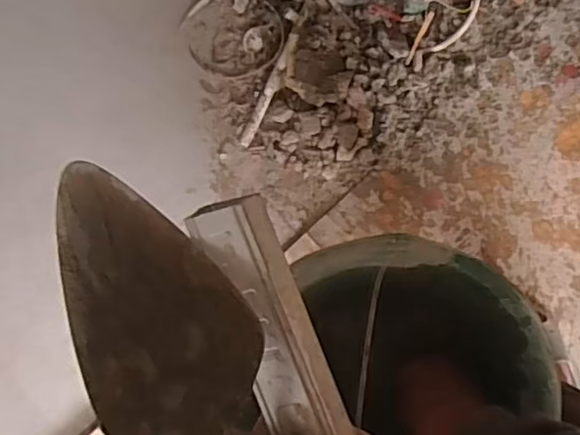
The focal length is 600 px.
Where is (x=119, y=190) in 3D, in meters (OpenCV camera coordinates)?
(-0.082, -0.014, 0.323)

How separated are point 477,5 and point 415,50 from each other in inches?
5.65

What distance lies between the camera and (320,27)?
3.616 feet

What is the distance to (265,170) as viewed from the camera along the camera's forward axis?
1.155 m

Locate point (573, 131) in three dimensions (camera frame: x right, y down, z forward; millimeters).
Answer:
(531, -161, 1036)

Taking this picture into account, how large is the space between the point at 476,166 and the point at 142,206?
2.873ft

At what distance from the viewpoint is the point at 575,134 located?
40.70 inches

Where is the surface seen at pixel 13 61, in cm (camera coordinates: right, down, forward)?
(-52.2, -30.7, 127.7)

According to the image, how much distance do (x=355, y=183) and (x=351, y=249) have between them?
64.2 centimetres

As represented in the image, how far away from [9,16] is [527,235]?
1088mm

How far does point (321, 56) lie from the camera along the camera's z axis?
1.094 meters

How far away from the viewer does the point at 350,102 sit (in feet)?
3.514

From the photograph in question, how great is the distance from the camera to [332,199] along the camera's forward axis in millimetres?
1137

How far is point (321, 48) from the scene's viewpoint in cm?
109.4

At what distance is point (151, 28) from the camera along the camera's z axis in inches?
48.31

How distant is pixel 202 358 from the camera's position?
0.945 ft

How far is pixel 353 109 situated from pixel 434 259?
632mm

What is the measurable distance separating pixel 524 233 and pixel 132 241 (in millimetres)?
907
